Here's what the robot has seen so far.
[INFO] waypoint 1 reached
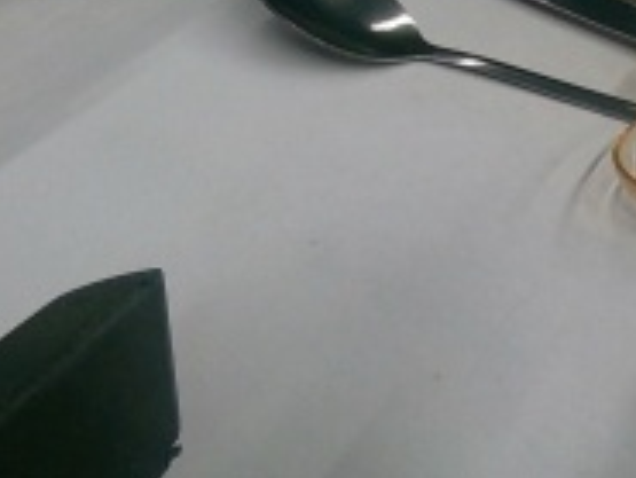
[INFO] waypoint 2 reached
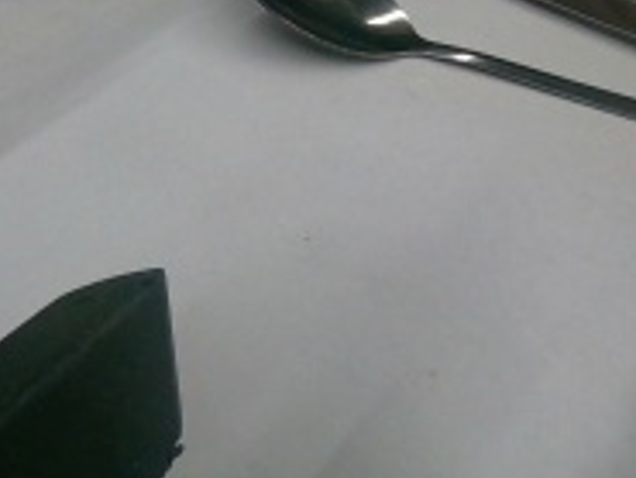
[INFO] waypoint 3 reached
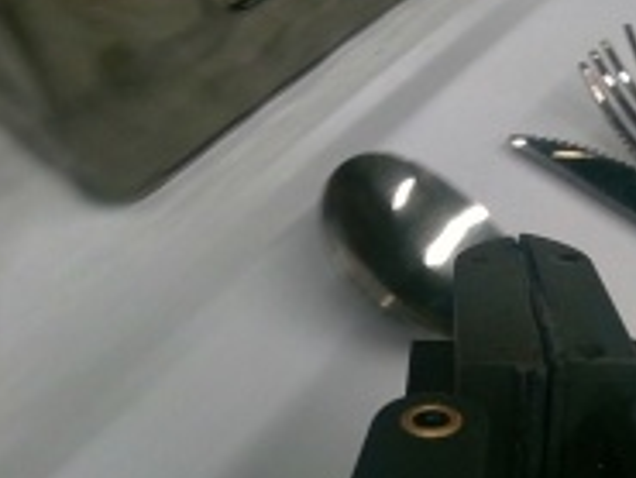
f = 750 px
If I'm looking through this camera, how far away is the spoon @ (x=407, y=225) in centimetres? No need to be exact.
about 15 cm

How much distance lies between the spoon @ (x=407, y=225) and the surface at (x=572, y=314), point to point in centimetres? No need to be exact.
about 6 cm

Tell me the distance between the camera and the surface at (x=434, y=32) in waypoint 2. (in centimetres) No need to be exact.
about 20 cm

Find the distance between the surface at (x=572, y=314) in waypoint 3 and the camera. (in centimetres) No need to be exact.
about 8 cm

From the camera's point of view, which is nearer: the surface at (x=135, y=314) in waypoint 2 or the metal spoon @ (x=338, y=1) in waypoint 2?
the surface at (x=135, y=314) in waypoint 2

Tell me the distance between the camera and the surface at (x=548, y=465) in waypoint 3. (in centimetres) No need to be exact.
about 7 cm

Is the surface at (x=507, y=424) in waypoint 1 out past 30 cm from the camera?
no

